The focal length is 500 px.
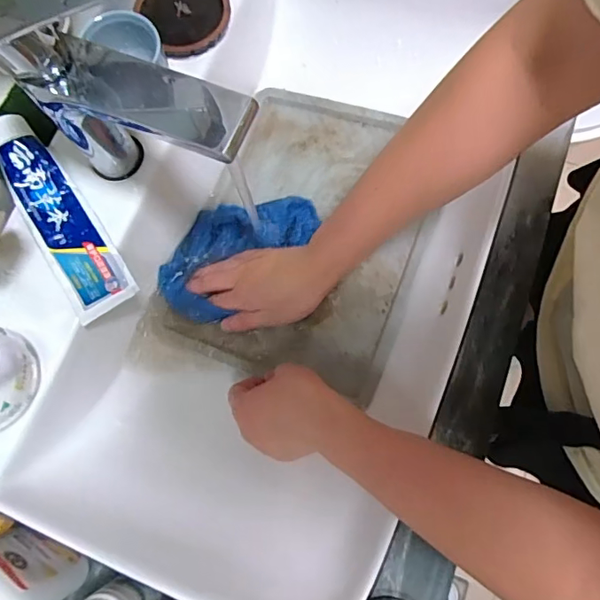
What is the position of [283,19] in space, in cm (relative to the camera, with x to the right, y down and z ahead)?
(-1.8, -30.7, 53.4)

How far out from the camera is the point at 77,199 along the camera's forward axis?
0.44m

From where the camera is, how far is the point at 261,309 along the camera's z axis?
454 mm

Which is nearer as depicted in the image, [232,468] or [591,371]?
[591,371]

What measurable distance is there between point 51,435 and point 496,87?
17.30 inches

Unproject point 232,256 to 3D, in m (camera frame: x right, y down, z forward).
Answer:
(-0.068, -0.044, 0.505)

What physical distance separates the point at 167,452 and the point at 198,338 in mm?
110

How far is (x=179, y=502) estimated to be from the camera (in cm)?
42.6

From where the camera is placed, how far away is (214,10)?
47.4cm

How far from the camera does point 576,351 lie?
0.32m

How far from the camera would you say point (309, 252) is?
0.44 metres

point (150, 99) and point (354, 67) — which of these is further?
point (354, 67)

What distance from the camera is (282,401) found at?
386mm

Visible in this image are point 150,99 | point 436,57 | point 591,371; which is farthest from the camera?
point 436,57

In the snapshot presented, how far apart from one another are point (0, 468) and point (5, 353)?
9.2 centimetres

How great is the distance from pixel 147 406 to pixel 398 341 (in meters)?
0.24

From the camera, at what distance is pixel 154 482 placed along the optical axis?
436mm

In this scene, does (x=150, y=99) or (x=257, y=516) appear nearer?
(x=150, y=99)

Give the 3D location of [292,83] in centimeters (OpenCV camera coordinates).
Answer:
(-0.9, -24.9, 56.4)

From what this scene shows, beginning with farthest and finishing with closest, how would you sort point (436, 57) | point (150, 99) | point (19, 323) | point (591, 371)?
point (436, 57)
point (19, 323)
point (150, 99)
point (591, 371)

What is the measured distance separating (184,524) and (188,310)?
7.67 inches

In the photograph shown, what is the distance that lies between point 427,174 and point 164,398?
12.74 inches

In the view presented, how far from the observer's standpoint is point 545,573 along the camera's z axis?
259 mm
